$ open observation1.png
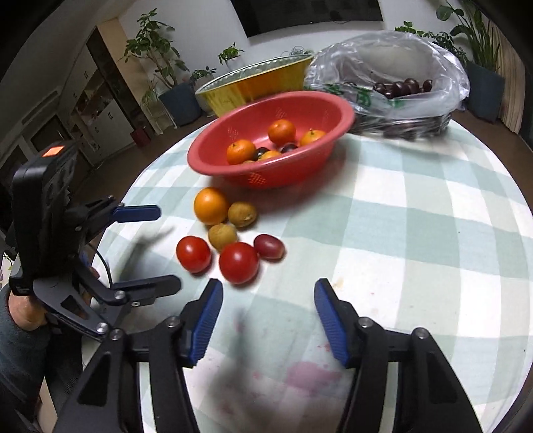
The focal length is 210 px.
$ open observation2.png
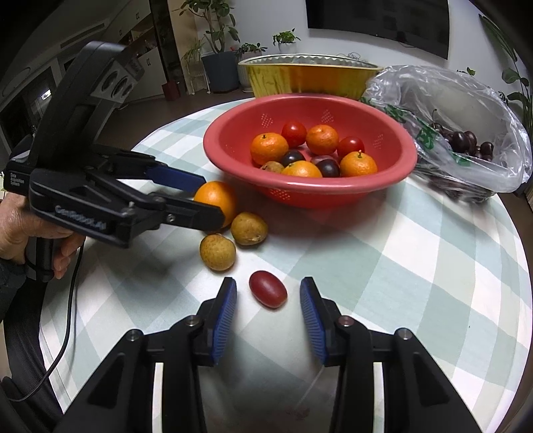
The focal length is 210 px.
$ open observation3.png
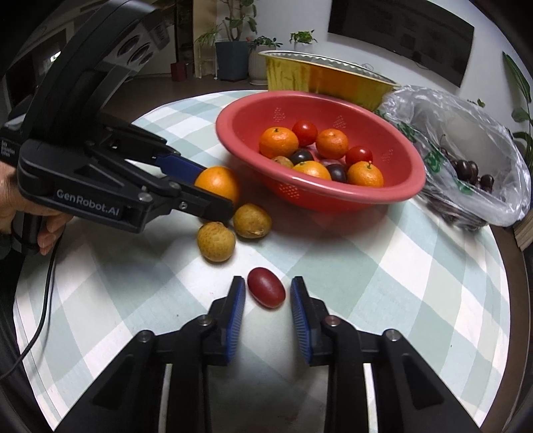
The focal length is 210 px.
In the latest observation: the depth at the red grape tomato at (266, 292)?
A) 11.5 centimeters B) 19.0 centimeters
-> A
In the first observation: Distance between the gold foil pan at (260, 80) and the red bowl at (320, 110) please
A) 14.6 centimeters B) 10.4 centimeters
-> B
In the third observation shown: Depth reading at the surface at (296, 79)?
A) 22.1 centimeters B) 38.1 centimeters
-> A
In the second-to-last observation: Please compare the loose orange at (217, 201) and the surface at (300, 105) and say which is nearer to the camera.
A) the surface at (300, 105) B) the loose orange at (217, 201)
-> B
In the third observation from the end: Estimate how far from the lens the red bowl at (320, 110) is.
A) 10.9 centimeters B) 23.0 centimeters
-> B
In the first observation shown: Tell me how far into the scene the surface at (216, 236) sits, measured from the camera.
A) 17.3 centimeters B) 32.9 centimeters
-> A
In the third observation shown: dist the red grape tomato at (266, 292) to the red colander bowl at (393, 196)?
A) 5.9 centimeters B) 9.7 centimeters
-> B
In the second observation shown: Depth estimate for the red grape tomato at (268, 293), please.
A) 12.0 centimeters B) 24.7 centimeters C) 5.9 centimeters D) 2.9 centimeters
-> A
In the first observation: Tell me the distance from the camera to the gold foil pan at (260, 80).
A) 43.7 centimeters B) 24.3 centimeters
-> B
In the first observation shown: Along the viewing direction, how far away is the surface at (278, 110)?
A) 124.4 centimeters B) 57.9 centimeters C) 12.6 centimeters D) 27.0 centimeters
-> D
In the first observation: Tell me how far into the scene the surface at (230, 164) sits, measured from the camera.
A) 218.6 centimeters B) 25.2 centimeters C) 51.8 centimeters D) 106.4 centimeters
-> B
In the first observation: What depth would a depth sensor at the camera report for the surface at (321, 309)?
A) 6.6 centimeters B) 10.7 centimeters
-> B
